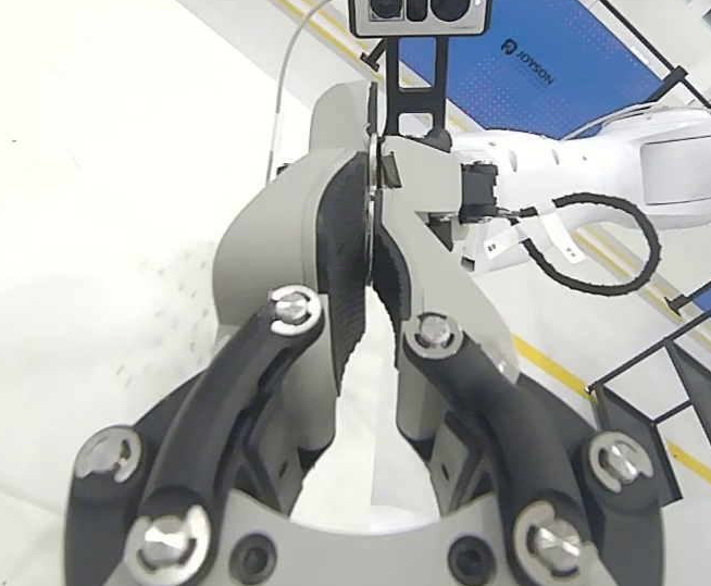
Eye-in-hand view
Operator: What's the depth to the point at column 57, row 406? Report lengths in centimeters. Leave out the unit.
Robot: 28.2
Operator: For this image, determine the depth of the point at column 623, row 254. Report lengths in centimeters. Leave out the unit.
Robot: 399.0
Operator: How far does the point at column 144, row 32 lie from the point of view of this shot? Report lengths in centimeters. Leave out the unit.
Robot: 52.5
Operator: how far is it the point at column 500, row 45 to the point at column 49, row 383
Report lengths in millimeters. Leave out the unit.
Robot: 3283
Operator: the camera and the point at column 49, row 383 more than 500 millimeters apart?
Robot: Nope
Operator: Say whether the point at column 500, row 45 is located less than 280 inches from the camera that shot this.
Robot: Yep
